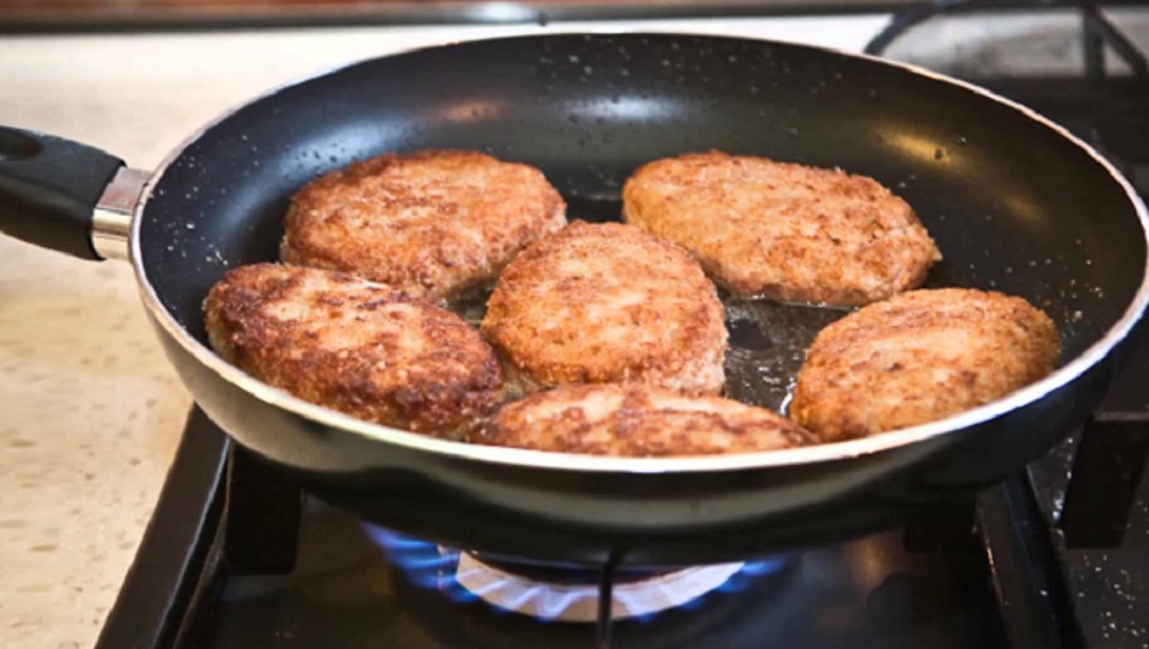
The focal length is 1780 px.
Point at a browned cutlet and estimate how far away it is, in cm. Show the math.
Pixel: (636, 424)
Opposite edges: (478, 430), (815, 438)
Apparent span = sqrt((815 - 478)^2 + (438 - 430)^2) = 337 px
Physical span: about 8.4 cm
Depth = focal length * physical span / apparent span = 1780 * 8.4 / 337 = 44.4 cm
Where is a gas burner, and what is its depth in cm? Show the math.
Pixel: (562, 582)
Opposite edges: (389, 559), (780, 567)
Apparent span = sqrt((780 - 389)^2 + (567 - 559)^2) = 391 px
Physical span: about 10.7 cm
Depth = focal length * physical span / apparent span = 1780 * 10.7 / 391 = 48.7 cm
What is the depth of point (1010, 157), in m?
0.577
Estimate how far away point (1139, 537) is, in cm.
51.5
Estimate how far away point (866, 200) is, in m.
0.577
